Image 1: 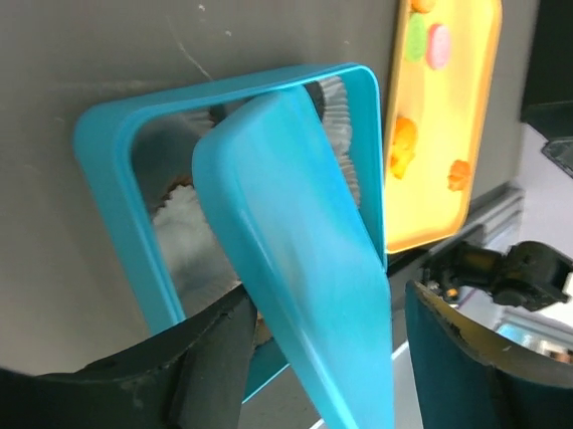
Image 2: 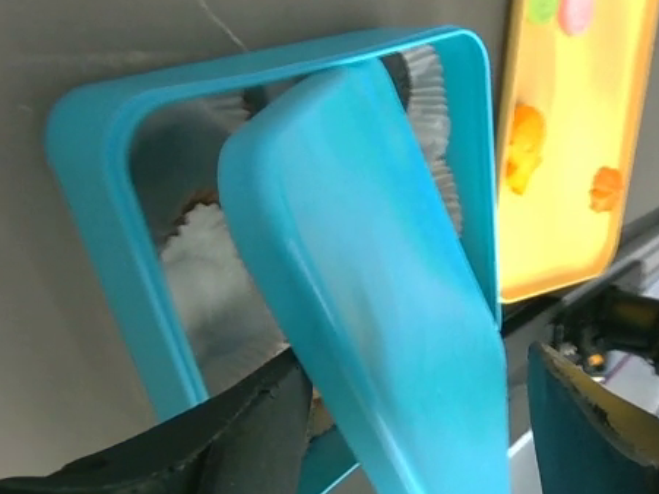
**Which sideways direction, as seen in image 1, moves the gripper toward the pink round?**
right

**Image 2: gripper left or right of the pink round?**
left

